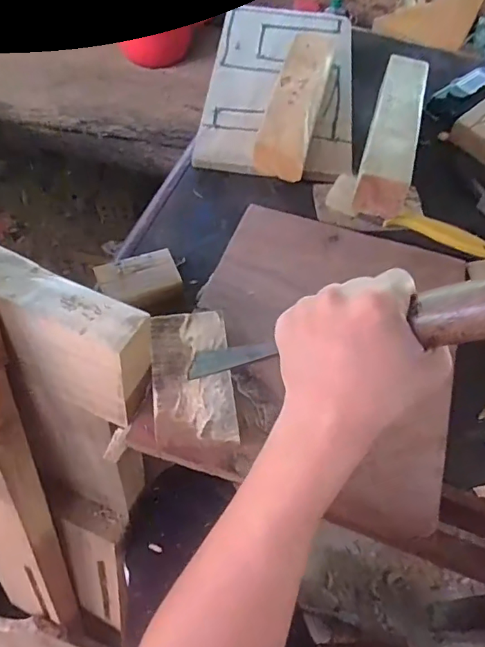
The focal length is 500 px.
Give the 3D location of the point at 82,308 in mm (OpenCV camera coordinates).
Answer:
(-108, -10, 337)

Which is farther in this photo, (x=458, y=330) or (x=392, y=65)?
(x=392, y=65)

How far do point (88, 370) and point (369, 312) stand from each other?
202mm

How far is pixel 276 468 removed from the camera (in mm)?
284

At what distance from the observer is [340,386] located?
0.888 feet

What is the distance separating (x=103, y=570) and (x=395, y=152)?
587 millimetres

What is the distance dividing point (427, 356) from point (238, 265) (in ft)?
0.736

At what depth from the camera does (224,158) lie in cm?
54.8

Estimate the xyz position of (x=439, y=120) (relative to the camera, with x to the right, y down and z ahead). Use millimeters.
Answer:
(235, -243, 601)

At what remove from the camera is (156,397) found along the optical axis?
36.8 cm

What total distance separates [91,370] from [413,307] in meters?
0.218

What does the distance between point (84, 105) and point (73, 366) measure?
2.811ft

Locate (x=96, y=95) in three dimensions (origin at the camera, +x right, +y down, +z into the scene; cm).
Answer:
(-29.6, -46.1, 101.4)

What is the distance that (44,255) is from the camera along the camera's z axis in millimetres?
1428

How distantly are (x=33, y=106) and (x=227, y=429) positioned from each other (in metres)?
0.996

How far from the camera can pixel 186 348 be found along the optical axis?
0.386 m

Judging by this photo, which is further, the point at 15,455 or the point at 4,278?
the point at 15,455

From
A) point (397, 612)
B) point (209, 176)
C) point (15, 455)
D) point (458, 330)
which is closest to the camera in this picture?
point (458, 330)

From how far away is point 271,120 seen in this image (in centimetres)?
52.6

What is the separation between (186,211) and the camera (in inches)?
20.74

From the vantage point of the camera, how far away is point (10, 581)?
0.654 m

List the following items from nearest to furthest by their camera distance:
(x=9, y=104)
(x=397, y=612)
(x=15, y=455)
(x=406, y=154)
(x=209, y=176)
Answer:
(x=15, y=455), (x=406, y=154), (x=209, y=176), (x=397, y=612), (x=9, y=104)

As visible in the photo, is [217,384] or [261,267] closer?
[217,384]
